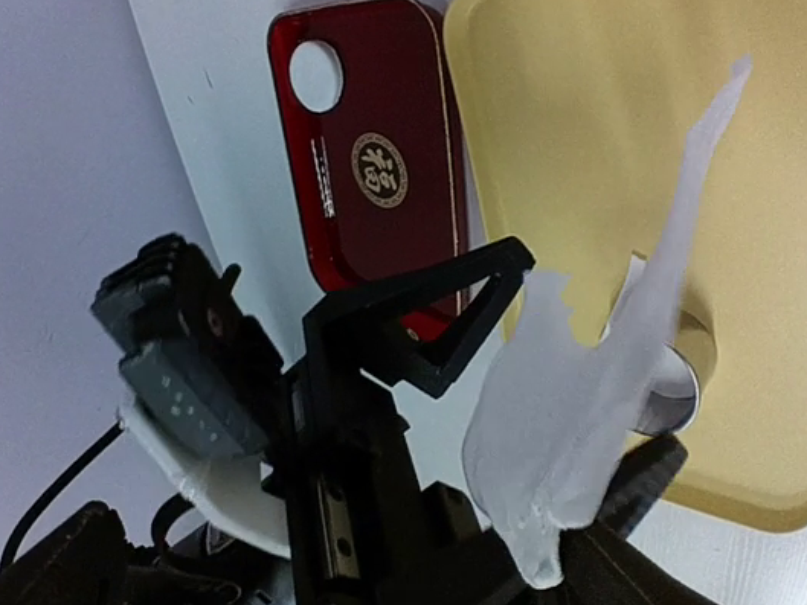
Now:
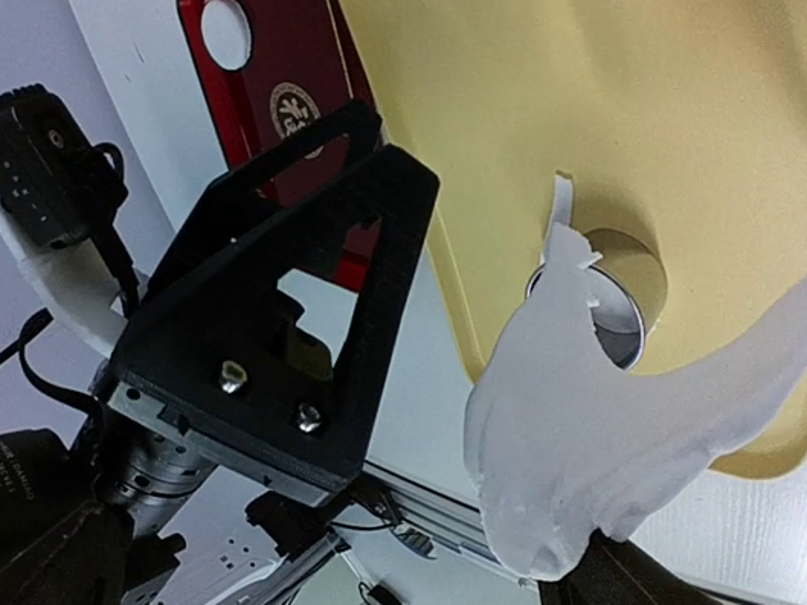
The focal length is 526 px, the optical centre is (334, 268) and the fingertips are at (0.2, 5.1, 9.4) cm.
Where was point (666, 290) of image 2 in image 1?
[716, 362]
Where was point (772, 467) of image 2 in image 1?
[787, 522]
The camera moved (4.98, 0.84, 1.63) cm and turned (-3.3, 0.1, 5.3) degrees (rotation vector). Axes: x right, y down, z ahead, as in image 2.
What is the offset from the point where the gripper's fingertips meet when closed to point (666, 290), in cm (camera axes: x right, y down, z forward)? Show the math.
Match in image 1: (716, 362)
Lens distortion: too large to triangulate
Estimated depth ≈ 20.7 cm
Right of the camera ≈ 15.1 cm
Down from the camera ≈ 1.0 cm
From the fingertips = (right, down, depth) - fingertips = (15.1, 1.0, 20.7) - (0.2, 5.1, 9.4) = (14.9, -4.1, 11.3) cm
Between the fingers? no
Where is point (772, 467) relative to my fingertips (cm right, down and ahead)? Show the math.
Match in image 1: (787, 522)
Lens distortion: too large to triangulate
Estimated depth ≈ 18.6 cm
Right of the camera ≈ 21.9 cm
Down from the camera ≈ 10.0 cm
From the fingertips = (right, down, depth) - fingertips = (21.9, 10.0, 18.6) - (0.2, 5.1, 9.4) = (21.7, 4.9, 9.2) cm
Between the fingers? no
